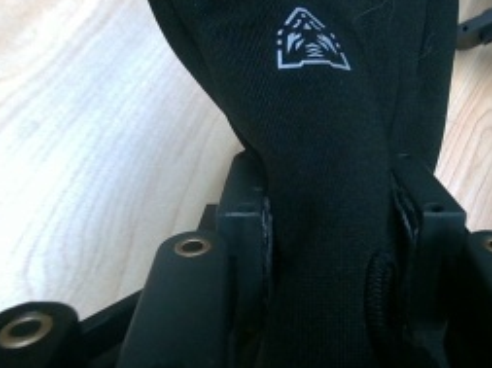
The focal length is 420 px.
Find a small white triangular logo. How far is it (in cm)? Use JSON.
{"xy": [312, 41], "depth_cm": 9.6}
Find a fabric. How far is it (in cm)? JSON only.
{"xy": [329, 209], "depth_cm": 8.8}
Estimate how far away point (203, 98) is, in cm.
22.1
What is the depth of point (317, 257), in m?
0.086
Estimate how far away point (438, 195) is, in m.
0.087
